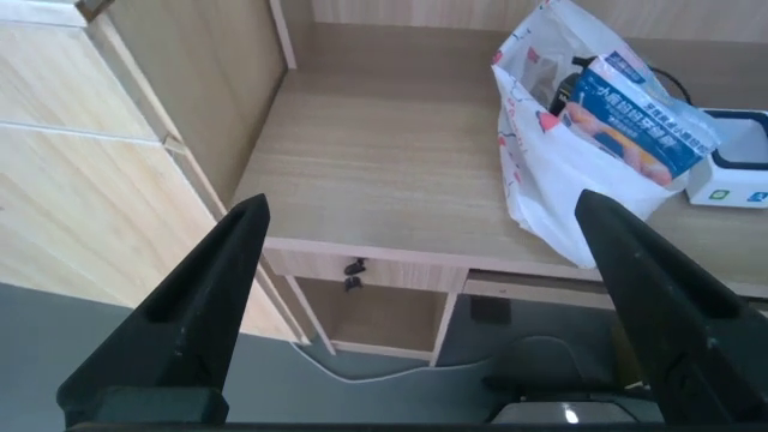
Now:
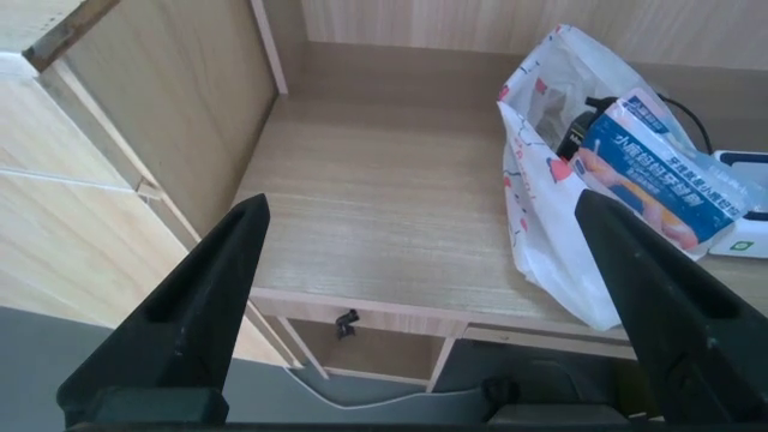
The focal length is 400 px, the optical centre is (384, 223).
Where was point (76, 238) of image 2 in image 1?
[103, 199]
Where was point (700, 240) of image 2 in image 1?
[673, 176]
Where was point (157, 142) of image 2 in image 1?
[182, 100]
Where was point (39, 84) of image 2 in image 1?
[85, 35]
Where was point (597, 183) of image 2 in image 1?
[582, 132]
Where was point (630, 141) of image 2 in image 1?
[611, 91]
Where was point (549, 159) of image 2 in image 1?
[538, 111]
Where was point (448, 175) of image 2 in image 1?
[447, 139]
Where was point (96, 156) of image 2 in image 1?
[130, 108]
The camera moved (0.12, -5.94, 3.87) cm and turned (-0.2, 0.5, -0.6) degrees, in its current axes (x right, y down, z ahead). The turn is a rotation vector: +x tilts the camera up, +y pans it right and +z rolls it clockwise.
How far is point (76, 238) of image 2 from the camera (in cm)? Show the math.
Same point in image 1: (103, 199)
Lens distortion: small
With the camera's turn undone = (103, 199) rotated by (0.2, -0.5, 0.6) degrees = (98, 194)
Disparity in y = 194 − 238 = -44 px
Pixels from centre = 194 − 223 = -29 px
Depth = (focal length × move down − pixels from centre × move ahead) / disparity = (400 × (-5.94) − (-29) × 3.87) / (-44) = (-2376 − (-112.23)) / (-44) = -2263.77 / (-44) = 51.4 cm
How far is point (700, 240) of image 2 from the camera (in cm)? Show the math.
Same point in image 1: (673, 176)
Lens distortion: small
With the camera's turn undone = (673, 176) rotated by (0.2, -0.5, 0.6) degrees = (668, 178)
Disparity in y = 178 − 240 = -62 px
Pixels from centre = 178 − 223 = -45 px
Depth = (focal length × move down − pixels from centre × move ahead) / disparity = (400 × (-5.94) − (-45) × 3.87) / (-62) = (-2376 − (-174.15)) / (-62) = -2201.85 / (-62) = 35.5 cm
